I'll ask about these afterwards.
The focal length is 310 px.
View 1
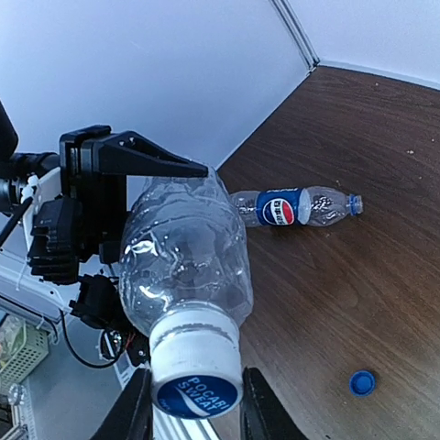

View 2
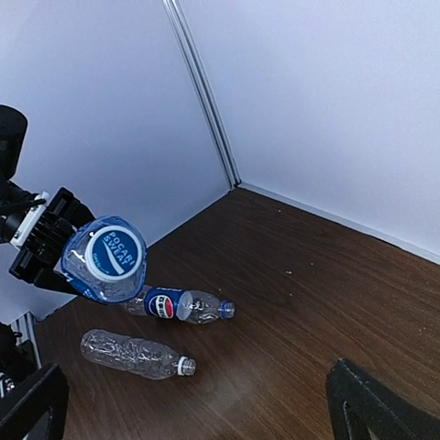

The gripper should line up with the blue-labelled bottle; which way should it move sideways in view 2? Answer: Left.
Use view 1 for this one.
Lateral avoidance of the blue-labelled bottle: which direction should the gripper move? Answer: Left.
